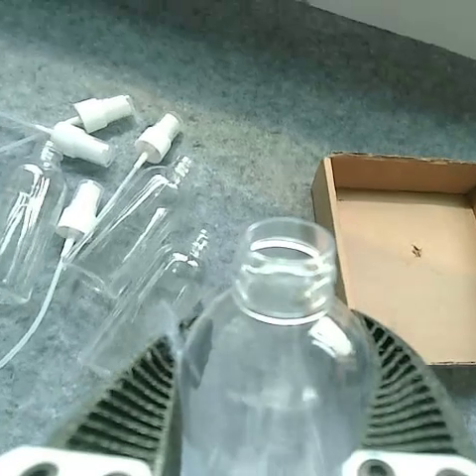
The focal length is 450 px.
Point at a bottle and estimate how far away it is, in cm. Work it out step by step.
Pixel: (279, 374)
Edge pixels: (184, 347), (369, 347)
Size in pixels = 369 - 184 = 185 px
Real size ≈ 4.4 cm
Distance from the camera = focal length * real size / size in pixels = 450 * 4.4 / 185 = 10.7 cm
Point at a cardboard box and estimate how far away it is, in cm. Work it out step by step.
Pixel: (437, 253)
Edge pixels: (403, 157), (466, 364)
Size in pixels = sqrt((466 - 403)^2 + (364 - 157)^2) = 216 px
Real size ≈ 15.6 cm
Distance from the camera = focal length * real size / size in pixels = 450 * 15.6 / 216 = 32.5 cm
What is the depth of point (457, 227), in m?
0.36
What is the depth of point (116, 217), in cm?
31.3
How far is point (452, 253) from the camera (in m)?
0.35
